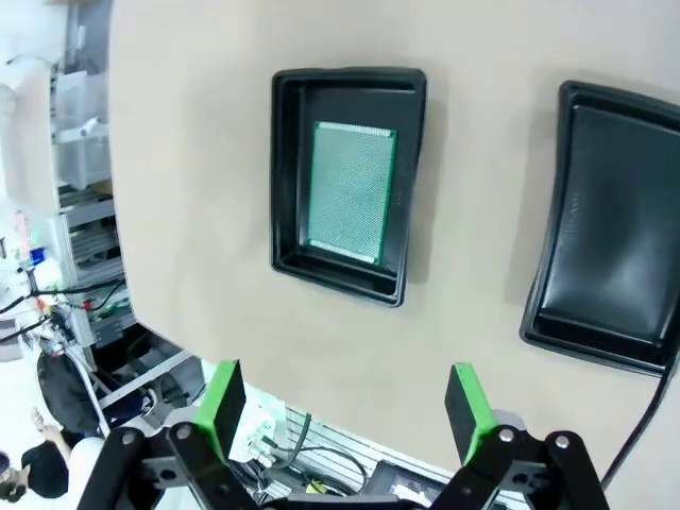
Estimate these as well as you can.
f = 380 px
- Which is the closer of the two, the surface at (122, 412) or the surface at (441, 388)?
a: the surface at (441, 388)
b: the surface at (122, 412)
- a
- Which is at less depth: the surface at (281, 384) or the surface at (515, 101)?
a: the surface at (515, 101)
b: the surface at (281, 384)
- a
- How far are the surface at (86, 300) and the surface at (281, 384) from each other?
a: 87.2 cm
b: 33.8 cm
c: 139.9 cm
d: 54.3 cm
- c
